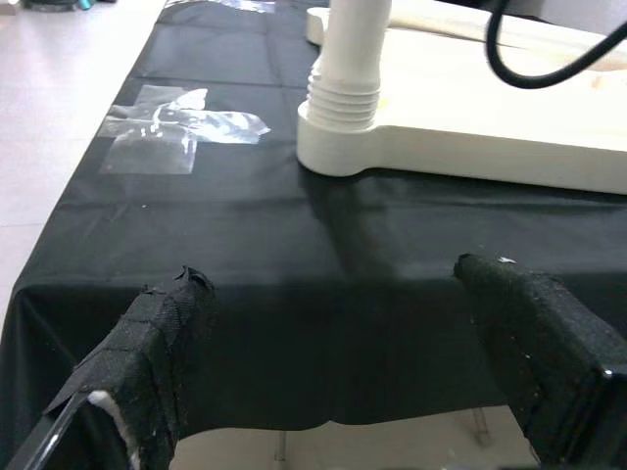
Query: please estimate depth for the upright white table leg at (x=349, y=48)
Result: about 25.1 centimetres
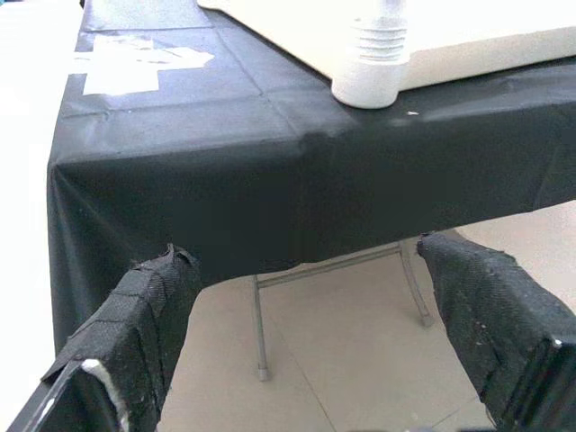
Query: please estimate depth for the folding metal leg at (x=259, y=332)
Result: about 84.1 centimetres
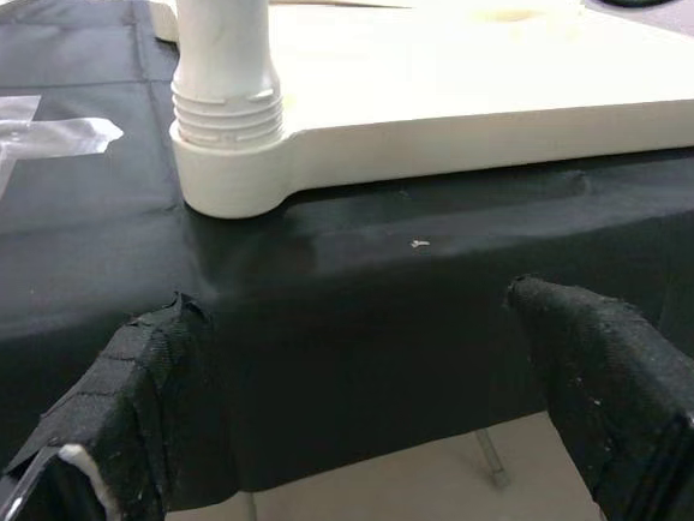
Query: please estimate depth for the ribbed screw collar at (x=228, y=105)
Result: about 21.7 centimetres
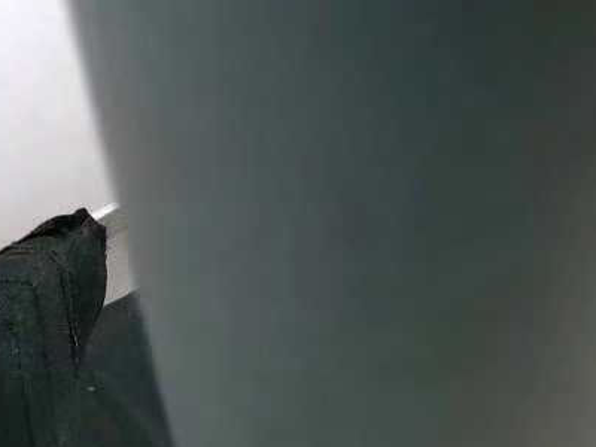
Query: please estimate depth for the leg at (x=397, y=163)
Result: about 4.4 centimetres
